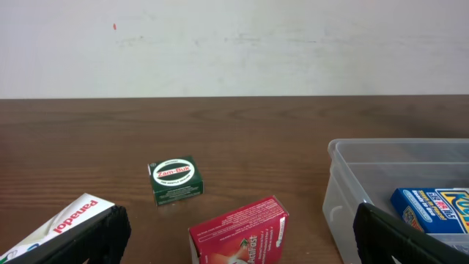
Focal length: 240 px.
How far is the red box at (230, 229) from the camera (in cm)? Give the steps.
Actual size ~ 8.7 cm
Endpoints: (188, 229), (284, 229)
Size in the image = 284 - 188 = 96 px
Distance from the camera = focal length * actual size / size in the image = 240 * 8.7 / 96 = 21.8 cm
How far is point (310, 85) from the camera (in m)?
0.620
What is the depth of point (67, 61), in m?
0.545
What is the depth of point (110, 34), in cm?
52.4
